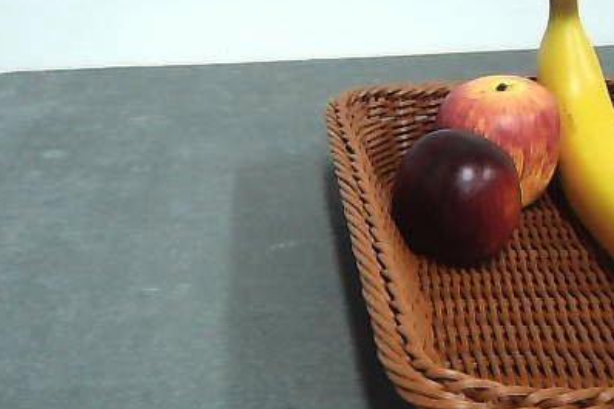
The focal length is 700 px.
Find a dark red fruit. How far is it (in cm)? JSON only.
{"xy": [455, 193], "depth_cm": 33.0}
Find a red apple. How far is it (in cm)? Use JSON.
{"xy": [514, 110], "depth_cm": 36.5}
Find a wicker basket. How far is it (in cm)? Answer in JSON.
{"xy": [551, 368], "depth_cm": 29.4}
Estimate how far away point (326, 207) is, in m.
0.439
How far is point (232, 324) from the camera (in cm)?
34.0
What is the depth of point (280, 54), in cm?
69.7
